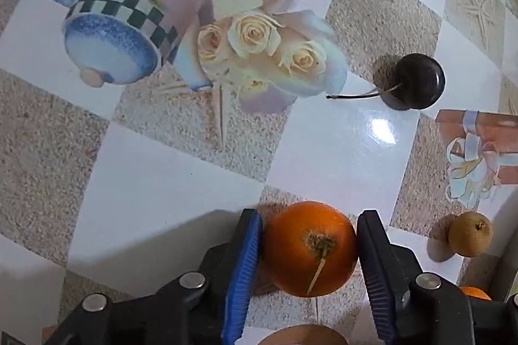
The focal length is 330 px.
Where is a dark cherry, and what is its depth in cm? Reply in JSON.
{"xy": [421, 80], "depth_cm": 14.9}
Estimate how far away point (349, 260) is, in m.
0.110
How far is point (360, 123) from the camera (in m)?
0.153
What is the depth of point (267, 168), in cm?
13.4
